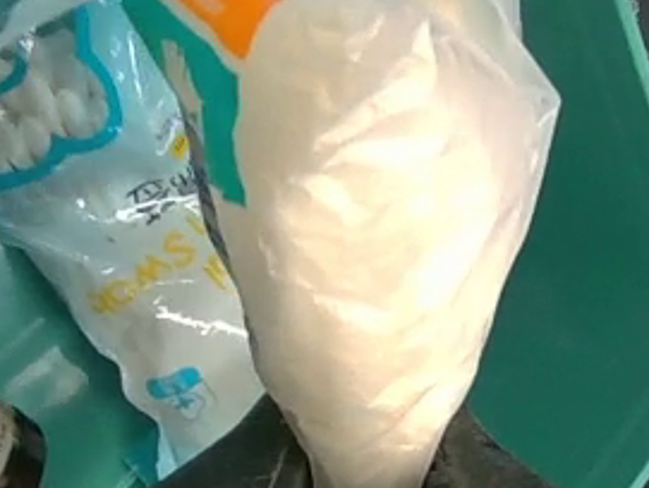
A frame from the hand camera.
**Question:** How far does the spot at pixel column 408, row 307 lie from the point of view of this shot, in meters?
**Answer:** roughly 0.092 meters

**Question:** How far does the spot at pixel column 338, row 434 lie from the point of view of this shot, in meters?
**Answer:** roughly 0.095 meters

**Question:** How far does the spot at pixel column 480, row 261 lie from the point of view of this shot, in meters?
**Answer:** roughly 0.096 meters

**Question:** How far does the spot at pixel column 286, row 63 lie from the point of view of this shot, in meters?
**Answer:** roughly 0.084 meters

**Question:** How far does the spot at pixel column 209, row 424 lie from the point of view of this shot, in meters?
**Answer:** roughly 0.240 meters

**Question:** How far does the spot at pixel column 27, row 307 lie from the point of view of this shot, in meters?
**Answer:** roughly 0.233 meters

